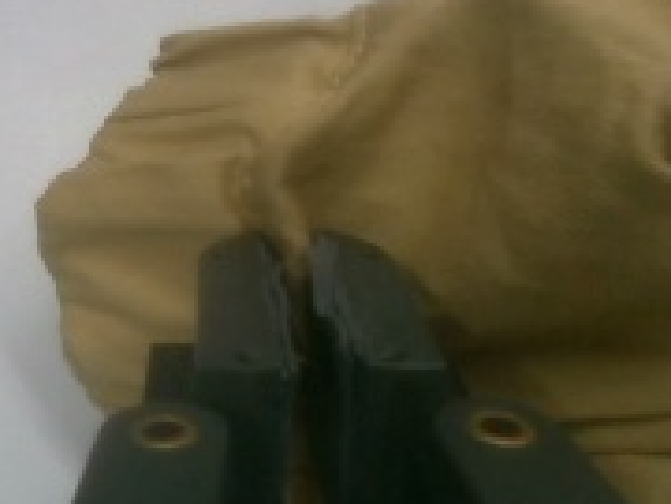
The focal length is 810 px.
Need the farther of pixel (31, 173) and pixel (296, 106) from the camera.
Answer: Pixel (31, 173).
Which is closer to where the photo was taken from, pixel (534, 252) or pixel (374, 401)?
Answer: Pixel (374, 401).
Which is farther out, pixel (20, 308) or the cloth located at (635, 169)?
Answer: Pixel (20, 308).
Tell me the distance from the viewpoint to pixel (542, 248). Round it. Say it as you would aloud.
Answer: Four inches.
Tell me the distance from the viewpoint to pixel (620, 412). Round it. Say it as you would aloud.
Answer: Four inches.
